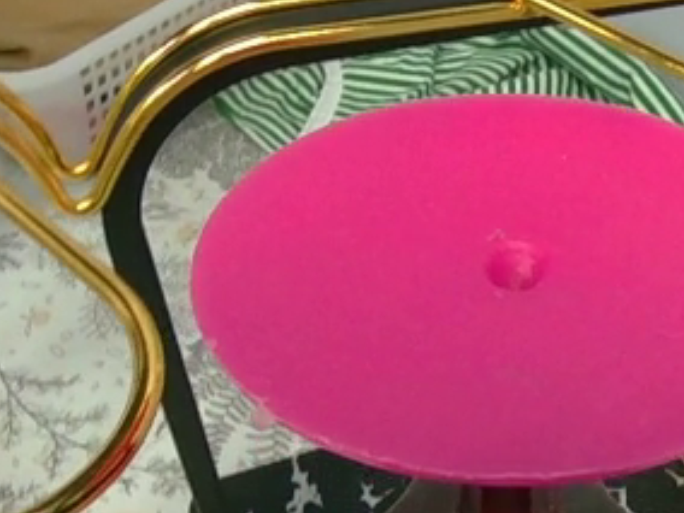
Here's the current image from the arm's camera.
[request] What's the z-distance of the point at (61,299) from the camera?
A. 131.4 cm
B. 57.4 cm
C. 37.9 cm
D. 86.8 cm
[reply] B. 57.4 cm
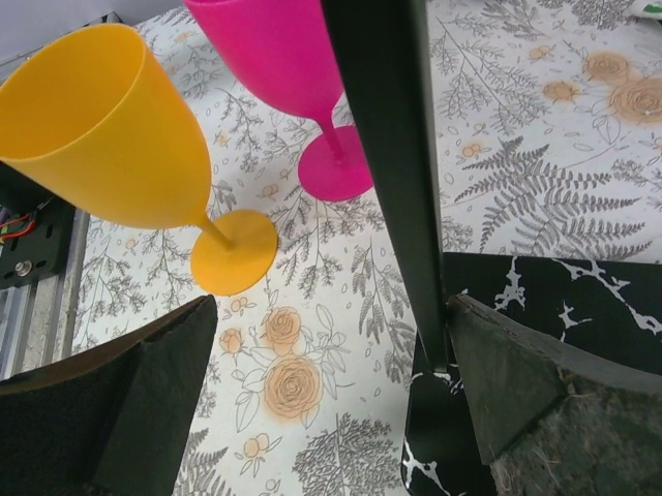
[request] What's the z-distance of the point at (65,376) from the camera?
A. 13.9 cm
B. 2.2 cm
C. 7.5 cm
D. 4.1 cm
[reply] C. 7.5 cm
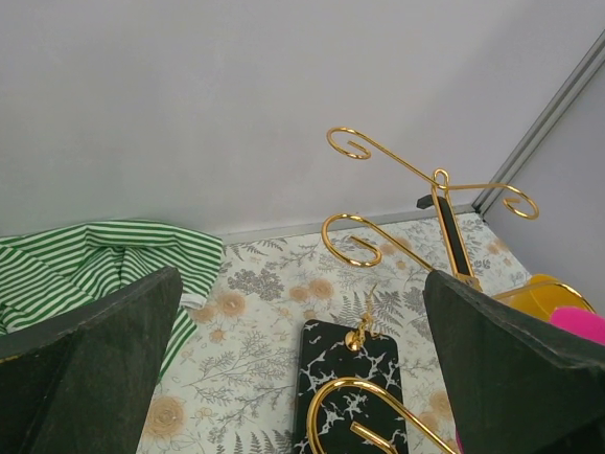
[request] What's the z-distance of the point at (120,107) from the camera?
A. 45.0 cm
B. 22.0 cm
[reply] A. 45.0 cm
